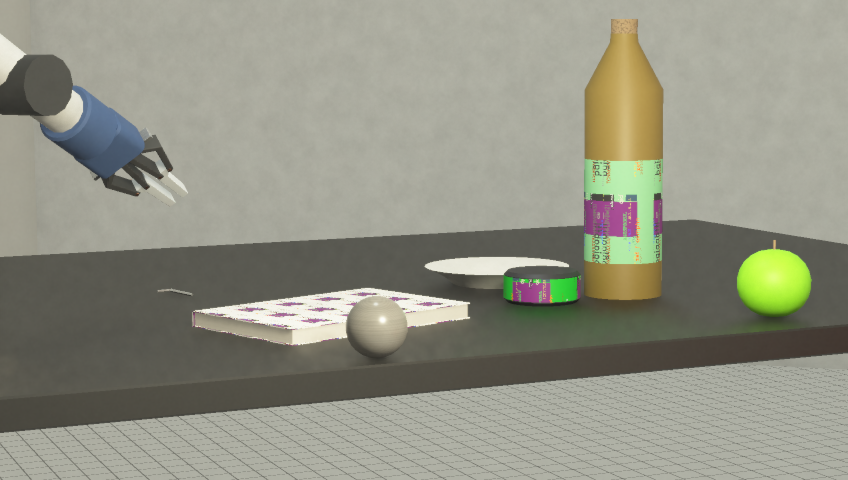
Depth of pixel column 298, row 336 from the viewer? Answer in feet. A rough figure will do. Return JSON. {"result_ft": 5}
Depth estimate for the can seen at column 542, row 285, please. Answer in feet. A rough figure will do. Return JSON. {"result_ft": 6}
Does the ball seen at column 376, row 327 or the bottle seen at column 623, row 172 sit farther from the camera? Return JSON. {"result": "bottle"}
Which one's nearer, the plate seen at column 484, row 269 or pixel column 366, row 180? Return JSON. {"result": "plate seen at column 484, row 269"}
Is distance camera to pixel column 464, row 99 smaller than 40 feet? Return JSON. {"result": true}
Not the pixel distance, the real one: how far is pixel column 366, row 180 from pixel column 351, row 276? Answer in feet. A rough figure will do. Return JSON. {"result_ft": 10}
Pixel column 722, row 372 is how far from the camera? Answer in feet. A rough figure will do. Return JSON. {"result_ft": 16}
